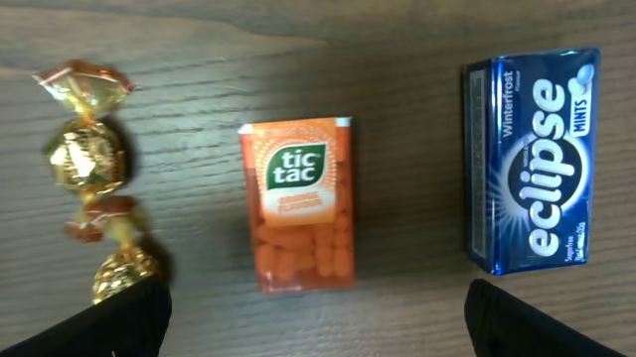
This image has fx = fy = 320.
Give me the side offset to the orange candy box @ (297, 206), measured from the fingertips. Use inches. left by 0.3 in
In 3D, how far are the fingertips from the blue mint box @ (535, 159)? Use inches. ~3.5 in
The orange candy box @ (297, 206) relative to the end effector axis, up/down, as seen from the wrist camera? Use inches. up by 0.6 in
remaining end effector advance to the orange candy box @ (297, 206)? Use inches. ~1.0 in
